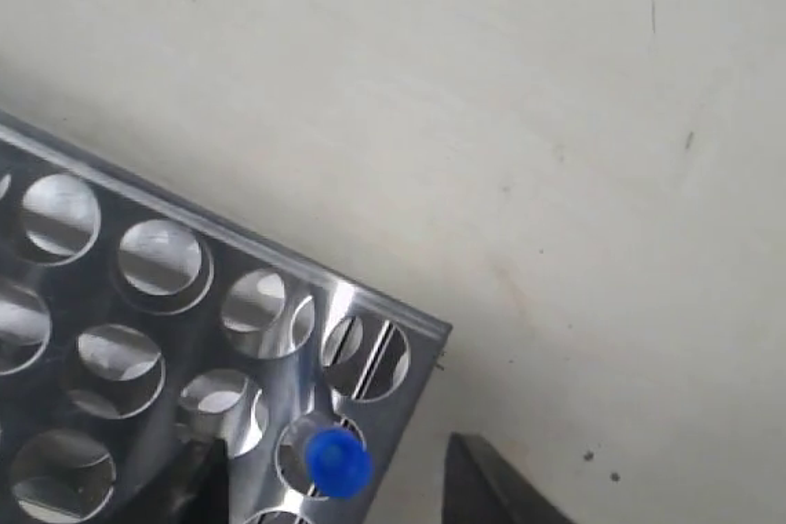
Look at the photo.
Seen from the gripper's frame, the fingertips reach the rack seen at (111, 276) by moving 5 centimetres to the left, 3 centimetres up and 4 centimetres forward.
